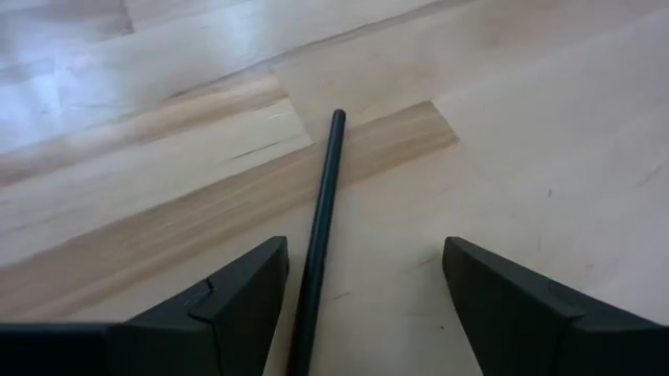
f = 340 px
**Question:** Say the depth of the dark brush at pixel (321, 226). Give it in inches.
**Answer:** 3.7 inches.

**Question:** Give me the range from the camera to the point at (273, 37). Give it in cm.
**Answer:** 12.8 centimetres.

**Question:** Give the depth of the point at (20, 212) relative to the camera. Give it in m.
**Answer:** 0.096 metres.

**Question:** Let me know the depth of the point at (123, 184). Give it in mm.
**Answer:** 100 millimetres.

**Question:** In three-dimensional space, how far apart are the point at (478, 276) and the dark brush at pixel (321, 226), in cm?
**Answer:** 4.2 centimetres.

